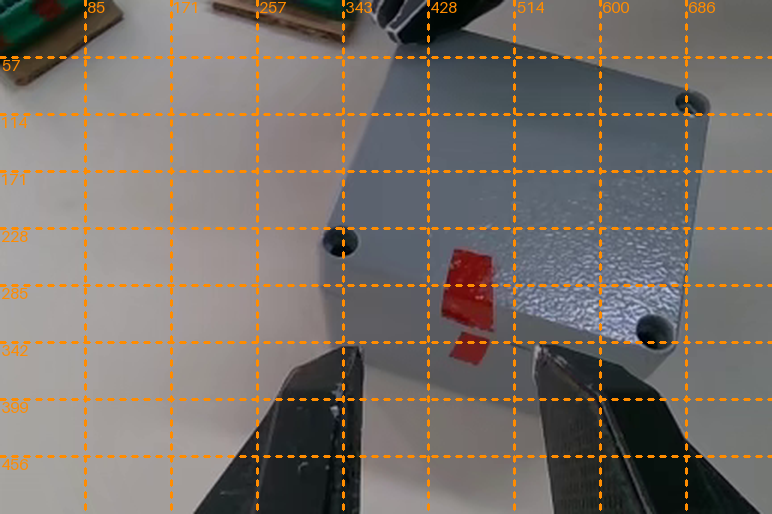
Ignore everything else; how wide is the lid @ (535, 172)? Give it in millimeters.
Approximately 76 millimeters
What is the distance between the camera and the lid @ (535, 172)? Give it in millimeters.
Approximately 161 millimeters
